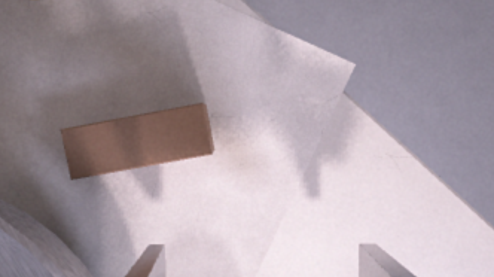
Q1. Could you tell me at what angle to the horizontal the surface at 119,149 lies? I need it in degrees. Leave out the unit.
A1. 0

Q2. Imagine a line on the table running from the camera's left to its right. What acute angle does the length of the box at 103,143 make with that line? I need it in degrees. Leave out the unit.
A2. 10

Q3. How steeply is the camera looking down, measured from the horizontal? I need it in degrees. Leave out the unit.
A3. 85

